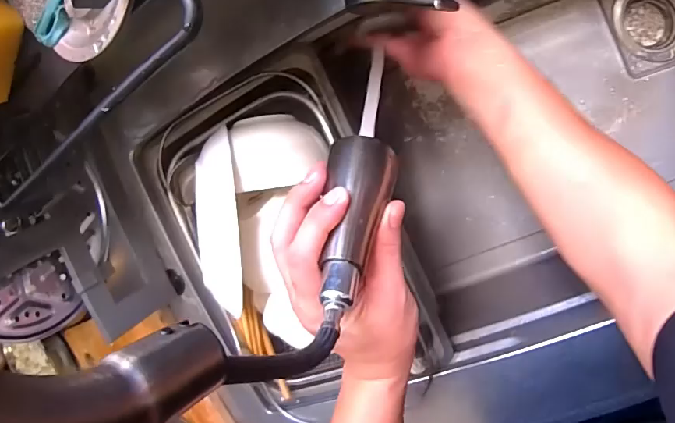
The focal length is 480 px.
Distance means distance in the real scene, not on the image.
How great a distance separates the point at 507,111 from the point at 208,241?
0.898 ft

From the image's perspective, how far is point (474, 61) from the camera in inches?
14.39

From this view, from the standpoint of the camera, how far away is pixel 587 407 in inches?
15.88

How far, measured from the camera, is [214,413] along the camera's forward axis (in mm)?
564

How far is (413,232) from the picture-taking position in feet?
2.06

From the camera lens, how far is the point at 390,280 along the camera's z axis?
0.30 metres

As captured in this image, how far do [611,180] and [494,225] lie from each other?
0.30m

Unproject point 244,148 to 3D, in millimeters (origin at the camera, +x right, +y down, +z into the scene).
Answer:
(-84, -56, 423)

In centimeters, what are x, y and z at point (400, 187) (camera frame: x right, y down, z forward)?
(8.3, -3.2, 63.4)

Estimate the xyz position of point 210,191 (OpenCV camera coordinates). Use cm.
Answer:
(-11.0, -1.7, 40.6)

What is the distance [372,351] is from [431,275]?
13.28 inches

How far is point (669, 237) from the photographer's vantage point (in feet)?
0.86

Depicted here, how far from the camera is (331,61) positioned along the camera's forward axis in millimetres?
512

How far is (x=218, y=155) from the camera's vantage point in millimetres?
411

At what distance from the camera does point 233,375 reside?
164 mm
